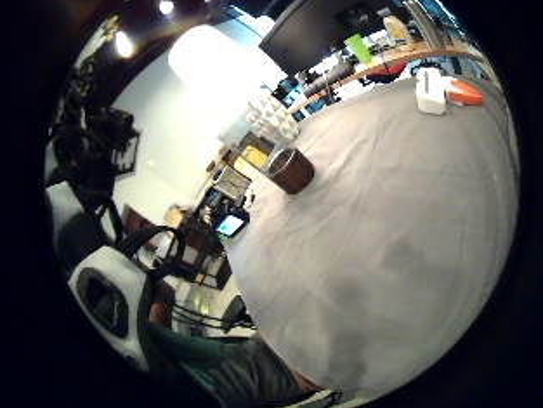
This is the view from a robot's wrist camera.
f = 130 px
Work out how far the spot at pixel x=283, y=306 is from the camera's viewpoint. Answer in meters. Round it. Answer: 0.21
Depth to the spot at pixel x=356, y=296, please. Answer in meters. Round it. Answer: 0.14
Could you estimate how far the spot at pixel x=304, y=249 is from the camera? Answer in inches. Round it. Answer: 10
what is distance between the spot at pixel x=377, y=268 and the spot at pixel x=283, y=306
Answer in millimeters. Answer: 172
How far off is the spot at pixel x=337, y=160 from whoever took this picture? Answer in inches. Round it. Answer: 12
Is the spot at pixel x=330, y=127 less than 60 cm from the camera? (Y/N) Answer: Y
